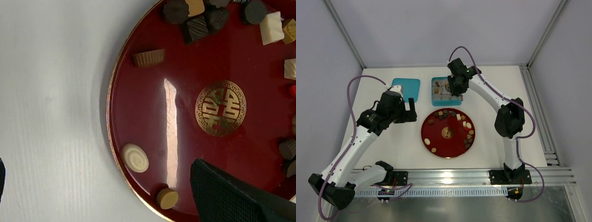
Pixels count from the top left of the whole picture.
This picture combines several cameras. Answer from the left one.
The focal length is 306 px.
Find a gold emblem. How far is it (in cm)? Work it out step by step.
Location: (221, 107)
Edge pixels: (220, 82), (220, 136)
Apparent size = 136 − 82 = 54 px
Actual size ≈ 6.7 cm
Depth = focal length × actual size ÷ apparent size = 306 × 6.7 ÷ 54 = 38.0 cm
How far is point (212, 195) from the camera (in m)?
0.12
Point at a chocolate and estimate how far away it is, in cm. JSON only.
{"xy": [197, 25], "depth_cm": 34.2}
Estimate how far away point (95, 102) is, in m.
0.35
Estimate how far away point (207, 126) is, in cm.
37.7
